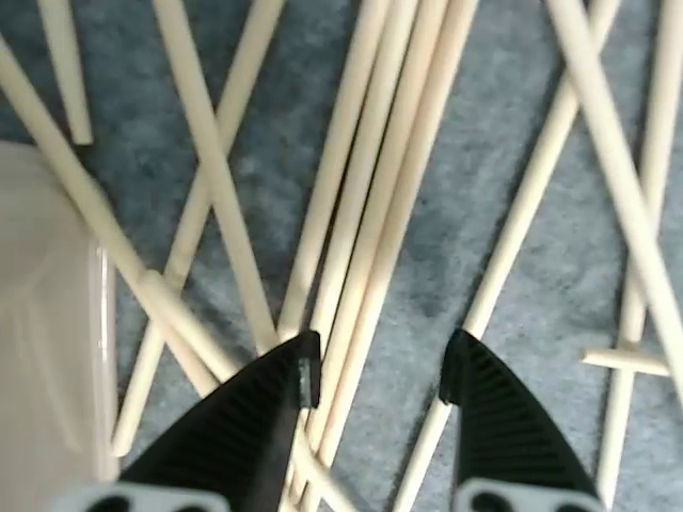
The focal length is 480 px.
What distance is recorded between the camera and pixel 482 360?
111mm

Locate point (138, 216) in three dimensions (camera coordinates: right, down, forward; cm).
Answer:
(-5.6, -1.1, 12.5)

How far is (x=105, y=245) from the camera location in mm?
128

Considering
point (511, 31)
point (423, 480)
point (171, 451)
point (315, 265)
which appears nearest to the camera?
point (171, 451)

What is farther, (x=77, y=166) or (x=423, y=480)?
(x=423, y=480)

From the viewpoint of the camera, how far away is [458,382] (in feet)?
0.358

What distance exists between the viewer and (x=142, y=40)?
0.361 ft

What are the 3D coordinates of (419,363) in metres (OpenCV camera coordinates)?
(0.019, 0.031, 0.142)

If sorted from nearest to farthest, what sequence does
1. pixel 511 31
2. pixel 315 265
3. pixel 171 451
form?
pixel 171 451
pixel 511 31
pixel 315 265

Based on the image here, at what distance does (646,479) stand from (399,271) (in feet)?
0.366

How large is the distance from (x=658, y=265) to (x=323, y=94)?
0.309 feet

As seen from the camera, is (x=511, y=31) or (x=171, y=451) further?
(x=511, y=31)

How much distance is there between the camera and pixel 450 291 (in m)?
0.133

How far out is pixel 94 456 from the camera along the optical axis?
0.495 feet

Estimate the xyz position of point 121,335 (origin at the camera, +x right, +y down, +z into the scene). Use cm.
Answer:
(-6.7, 2.3, 13.8)

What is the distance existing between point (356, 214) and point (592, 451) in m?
0.109

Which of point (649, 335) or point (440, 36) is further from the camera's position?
point (649, 335)

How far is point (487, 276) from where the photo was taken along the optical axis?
0.130 meters

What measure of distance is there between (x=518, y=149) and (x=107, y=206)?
10.5cm

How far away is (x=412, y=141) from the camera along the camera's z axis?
0.119m

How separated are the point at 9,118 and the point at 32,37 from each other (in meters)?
0.021

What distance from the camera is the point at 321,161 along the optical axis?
11.9 centimetres

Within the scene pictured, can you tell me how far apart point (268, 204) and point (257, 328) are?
0.036m
